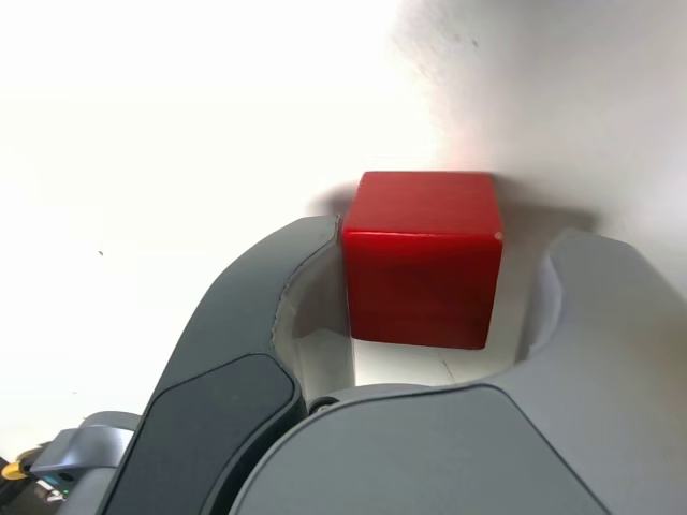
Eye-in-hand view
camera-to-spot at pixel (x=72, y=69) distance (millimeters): 140
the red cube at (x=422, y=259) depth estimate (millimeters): 101
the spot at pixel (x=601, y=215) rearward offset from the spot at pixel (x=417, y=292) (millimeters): 26
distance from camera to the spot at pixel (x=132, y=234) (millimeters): 177
